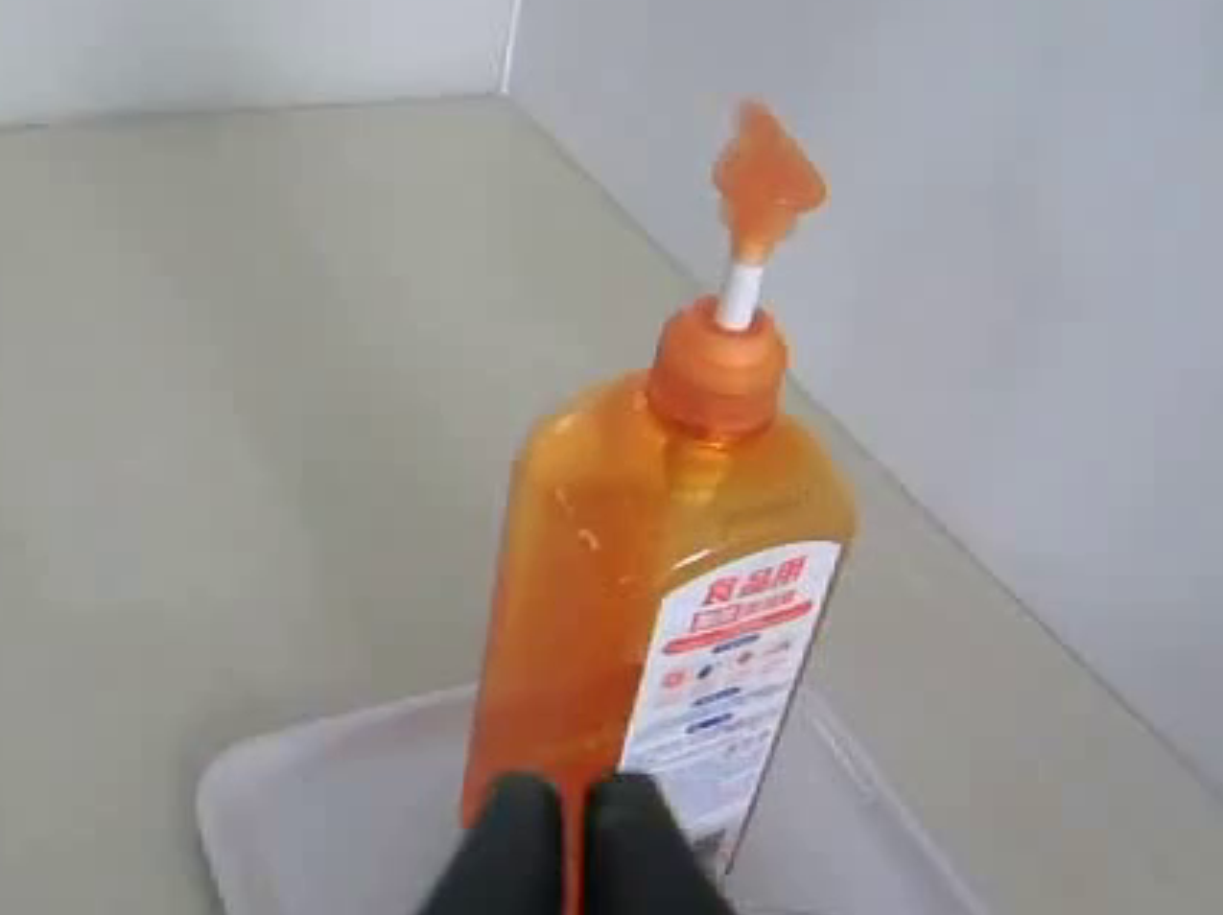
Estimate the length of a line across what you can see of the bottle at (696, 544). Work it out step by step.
Actual size ≈ 9.9 cm
Edges: (513, 477), (827, 592)
Size in the image = sqrt((827 - 513)^2 + (592 - 477)^2) = 334 px
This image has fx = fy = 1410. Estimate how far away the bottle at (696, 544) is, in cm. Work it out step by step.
Distance = focal length * actual size / size in the image = 1410 * 9.9 / 334 = 41.8 cm
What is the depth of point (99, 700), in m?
0.558
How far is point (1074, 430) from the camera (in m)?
0.654
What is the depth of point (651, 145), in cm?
90.7
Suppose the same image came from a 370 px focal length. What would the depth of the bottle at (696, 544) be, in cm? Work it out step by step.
Distance = focal length * actual size / size in the image = 370 * 9.9 / 334 = 11.0 cm
